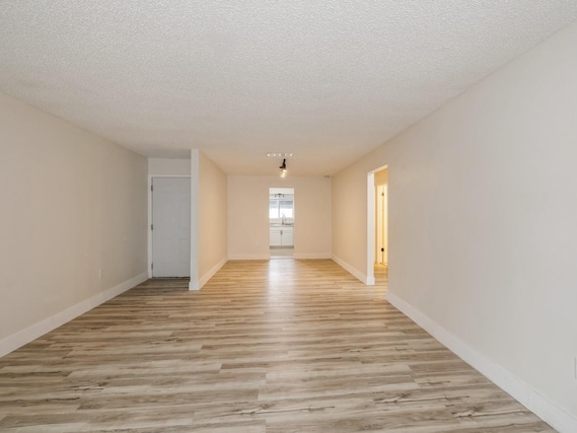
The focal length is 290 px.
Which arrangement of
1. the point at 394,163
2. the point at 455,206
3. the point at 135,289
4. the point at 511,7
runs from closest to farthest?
the point at 511,7 → the point at 455,206 → the point at 394,163 → the point at 135,289

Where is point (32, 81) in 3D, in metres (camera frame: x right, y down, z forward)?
(-2.13, -1.12, 2.53)

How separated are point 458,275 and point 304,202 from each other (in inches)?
241

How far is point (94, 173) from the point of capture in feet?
13.9

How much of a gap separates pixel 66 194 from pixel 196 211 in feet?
5.97

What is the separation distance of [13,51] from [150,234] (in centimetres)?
435

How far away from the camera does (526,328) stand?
1.95 metres

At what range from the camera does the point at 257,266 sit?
7.45 meters

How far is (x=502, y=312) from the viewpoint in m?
2.17

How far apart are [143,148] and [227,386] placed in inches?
165

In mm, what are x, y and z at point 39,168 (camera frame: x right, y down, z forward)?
(-2641, -504, 3209)

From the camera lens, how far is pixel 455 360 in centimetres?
259

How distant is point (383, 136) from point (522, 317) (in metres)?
2.81

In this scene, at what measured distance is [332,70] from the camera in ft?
7.32

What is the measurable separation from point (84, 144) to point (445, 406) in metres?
4.82

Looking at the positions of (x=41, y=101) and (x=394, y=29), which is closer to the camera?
(x=394, y=29)

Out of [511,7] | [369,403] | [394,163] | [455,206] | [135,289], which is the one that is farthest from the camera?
[135,289]

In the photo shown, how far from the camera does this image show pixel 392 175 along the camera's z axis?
13.8 ft

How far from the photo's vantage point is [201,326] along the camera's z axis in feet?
11.5

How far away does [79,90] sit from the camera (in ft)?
8.86

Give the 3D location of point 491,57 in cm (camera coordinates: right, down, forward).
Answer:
(142, -112, 202)

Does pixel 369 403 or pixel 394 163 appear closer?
pixel 369 403

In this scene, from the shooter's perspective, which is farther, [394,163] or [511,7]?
[394,163]
